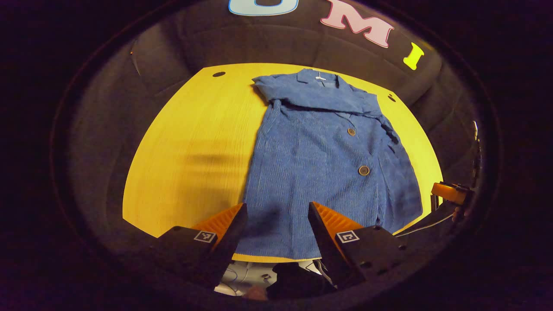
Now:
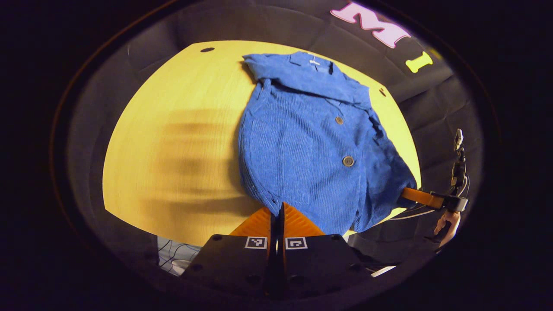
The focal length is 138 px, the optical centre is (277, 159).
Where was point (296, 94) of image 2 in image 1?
[306, 112]
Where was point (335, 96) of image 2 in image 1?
[344, 109]
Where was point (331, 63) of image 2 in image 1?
[336, 76]
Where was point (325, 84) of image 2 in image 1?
[333, 98]
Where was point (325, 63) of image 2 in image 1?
[330, 77]
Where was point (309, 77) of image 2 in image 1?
[317, 94]
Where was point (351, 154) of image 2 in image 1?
[366, 163]
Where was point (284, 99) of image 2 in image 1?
[295, 117]
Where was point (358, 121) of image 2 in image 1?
[370, 130]
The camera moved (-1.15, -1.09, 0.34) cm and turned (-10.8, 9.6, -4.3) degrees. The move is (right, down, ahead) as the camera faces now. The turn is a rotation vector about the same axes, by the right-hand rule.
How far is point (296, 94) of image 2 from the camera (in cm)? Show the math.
Match in image 1: (306, 112)
Lens distortion: too large to triangulate
Estimated depth ≈ 27.4 cm
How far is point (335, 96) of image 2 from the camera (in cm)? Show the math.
Match in image 1: (344, 109)
Lens distortion: too large to triangulate
Estimated depth ≈ 29.4 cm
